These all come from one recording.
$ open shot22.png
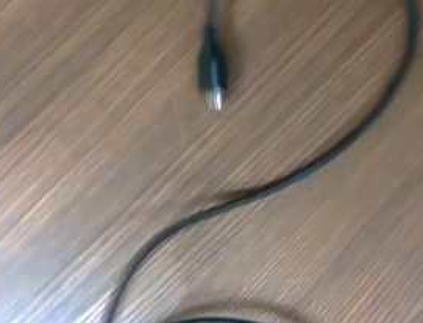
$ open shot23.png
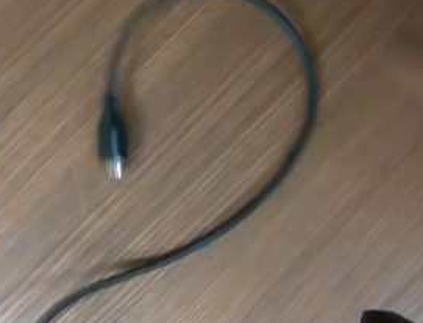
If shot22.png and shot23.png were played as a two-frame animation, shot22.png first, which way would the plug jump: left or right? left
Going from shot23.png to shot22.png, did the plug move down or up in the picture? up
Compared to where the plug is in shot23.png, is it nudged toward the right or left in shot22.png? right
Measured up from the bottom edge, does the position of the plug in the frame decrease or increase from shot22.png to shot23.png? decrease
